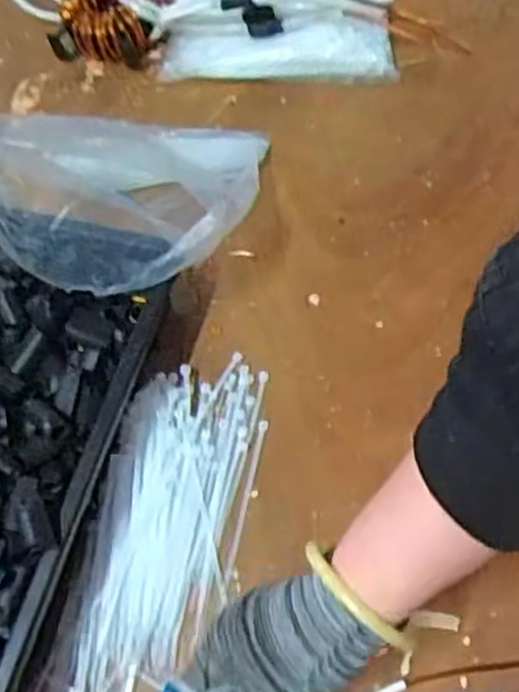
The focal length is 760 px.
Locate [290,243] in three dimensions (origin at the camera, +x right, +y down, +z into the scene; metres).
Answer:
(0.024, -0.081, 0.602)

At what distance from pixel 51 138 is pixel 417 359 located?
316mm

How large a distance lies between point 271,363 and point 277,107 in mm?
243

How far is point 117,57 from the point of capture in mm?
680

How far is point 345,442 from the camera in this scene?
528 millimetres

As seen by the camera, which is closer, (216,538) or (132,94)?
(216,538)

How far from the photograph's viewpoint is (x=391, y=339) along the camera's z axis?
56.2 cm

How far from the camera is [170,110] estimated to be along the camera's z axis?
673 mm

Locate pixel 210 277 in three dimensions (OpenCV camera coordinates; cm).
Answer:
(-3.9, -5.4, 60.1)

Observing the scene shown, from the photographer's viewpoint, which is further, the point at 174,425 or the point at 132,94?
the point at 132,94

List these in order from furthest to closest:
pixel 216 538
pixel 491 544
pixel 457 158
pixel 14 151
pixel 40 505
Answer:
1. pixel 457 158
2. pixel 14 151
3. pixel 216 538
4. pixel 40 505
5. pixel 491 544

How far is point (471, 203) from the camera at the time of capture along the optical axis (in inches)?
24.09

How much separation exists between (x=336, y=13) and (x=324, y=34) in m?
0.020

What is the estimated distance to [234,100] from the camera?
0.666 metres

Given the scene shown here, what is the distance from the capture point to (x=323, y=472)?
20.36 inches

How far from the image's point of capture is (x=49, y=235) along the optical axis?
52.6 cm

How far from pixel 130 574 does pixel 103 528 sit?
0.113 feet

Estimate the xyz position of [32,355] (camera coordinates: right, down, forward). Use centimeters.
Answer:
(-14.5, 0.6, 49.5)

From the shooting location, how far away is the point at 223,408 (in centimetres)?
53.9

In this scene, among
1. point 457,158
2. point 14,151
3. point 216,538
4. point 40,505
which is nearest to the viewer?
point 40,505

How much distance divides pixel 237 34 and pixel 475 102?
215 millimetres

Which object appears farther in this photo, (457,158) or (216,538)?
(457,158)

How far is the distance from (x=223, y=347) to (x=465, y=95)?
321 mm
